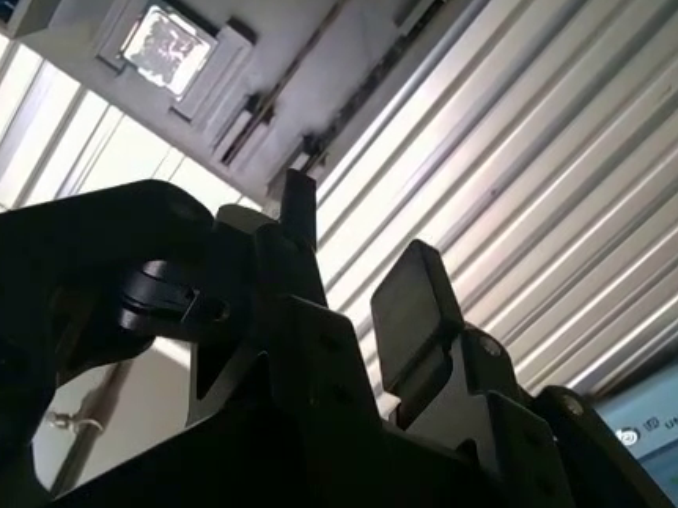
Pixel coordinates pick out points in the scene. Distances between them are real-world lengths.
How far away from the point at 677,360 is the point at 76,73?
0.404 meters

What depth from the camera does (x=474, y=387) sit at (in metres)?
0.106

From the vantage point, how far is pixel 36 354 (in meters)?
0.071

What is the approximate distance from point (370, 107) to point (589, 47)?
117 mm

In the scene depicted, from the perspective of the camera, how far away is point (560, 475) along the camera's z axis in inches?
3.43

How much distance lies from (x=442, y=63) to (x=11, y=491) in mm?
301

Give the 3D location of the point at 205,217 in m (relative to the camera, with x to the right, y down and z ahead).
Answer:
(-0.024, -0.006, 0.110)

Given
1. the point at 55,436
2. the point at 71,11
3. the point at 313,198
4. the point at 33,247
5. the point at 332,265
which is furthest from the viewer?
the point at 55,436

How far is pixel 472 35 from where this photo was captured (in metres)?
0.318

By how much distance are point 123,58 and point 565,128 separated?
236mm

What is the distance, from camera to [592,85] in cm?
33.1

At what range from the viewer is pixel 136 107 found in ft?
1.069

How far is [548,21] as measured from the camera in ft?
1.035

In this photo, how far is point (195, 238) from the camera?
0.342ft

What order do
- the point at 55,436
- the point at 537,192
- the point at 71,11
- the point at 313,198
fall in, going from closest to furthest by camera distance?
the point at 313,198, the point at 71,11, the point at 537,192, the point at 55,436

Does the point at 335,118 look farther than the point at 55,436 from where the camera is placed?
No

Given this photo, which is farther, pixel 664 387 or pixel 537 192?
pixel 664 387

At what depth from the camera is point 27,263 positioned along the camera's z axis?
82 mm

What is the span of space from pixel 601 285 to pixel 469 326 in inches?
11.56

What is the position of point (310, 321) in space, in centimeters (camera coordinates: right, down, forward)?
(-0.4, 1.0, 9.0)

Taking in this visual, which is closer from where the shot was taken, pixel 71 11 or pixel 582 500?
pixel 582 500

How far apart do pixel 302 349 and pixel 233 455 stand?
0.058 feet

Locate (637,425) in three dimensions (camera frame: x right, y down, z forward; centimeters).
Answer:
(19.3, 11.1, 40.0)
